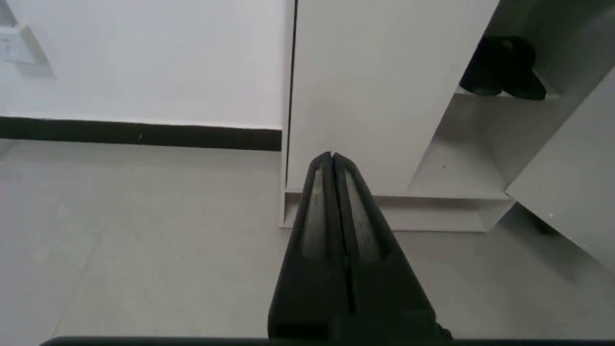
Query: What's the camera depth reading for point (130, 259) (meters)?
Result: 0.713 metres
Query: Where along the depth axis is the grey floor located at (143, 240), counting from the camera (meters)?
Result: 0.745 metres
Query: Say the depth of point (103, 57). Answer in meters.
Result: 0.758 metres
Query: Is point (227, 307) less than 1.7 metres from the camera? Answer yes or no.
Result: yes
